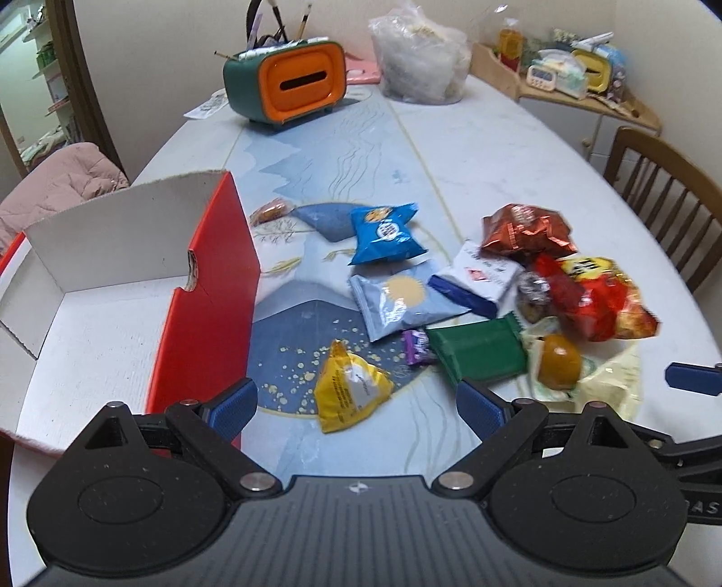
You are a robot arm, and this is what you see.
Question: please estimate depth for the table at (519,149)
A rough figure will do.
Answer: ~47 centimetres

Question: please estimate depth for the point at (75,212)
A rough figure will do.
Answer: ~23 centimetres

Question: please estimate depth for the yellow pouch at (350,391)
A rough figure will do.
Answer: ~20 centimetres

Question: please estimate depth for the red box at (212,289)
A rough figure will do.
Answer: ~20 centimetres

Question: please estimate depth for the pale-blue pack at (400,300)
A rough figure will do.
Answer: ~26 centimetres

